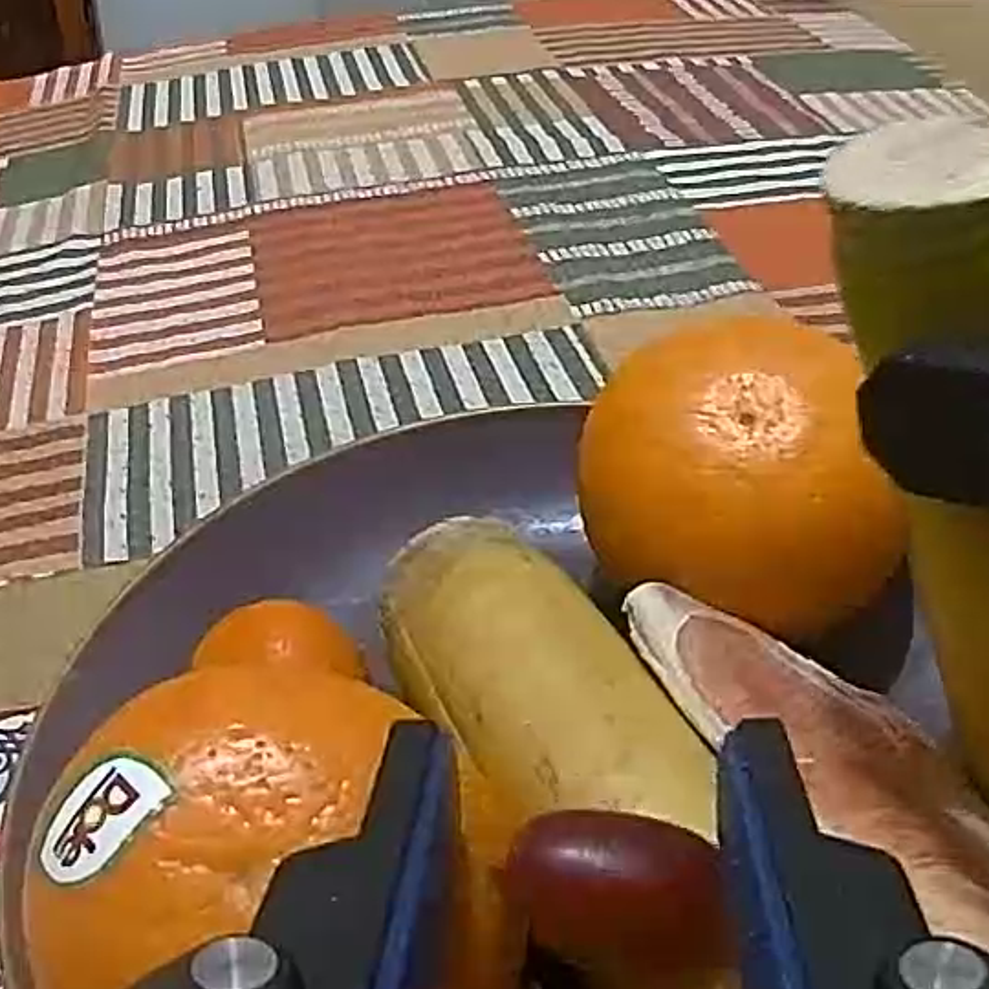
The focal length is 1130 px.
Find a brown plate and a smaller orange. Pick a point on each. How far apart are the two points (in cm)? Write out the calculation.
Brown plate: pixel (321, 533), depth ~ 22.5 cm
Smaller orange: pixel (271, 632), depth ~ 17.8 cm
Gap across the image ~ 1.4 cm
Depth gap = 22.5 - 17.8 = 4.7 cm
Straight-line distance = sqrt(gap across the image**2 + depth gap**2) = sqrt(1.4**2 + 4.7**2) = 4.9 cm
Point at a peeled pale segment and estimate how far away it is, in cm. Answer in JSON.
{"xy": [881, 790], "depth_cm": 15.4}
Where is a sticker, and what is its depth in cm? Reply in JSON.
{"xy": [118, 797], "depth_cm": 11.9}
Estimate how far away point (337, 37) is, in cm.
108.4
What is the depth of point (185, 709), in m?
0.13
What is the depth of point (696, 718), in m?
0.16
